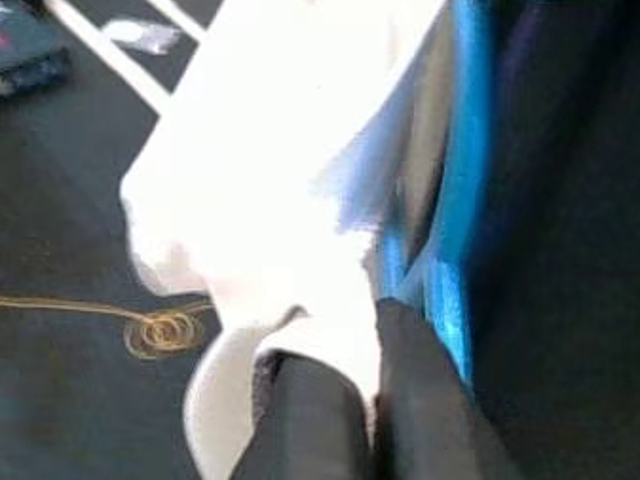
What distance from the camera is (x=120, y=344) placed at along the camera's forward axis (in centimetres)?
99.2

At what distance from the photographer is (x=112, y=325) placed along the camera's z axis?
1.01 meters

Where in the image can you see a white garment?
(276, 145)

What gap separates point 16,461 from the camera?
875 millimetres

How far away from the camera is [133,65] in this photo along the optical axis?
55.01 inches

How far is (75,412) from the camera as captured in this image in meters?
0.92
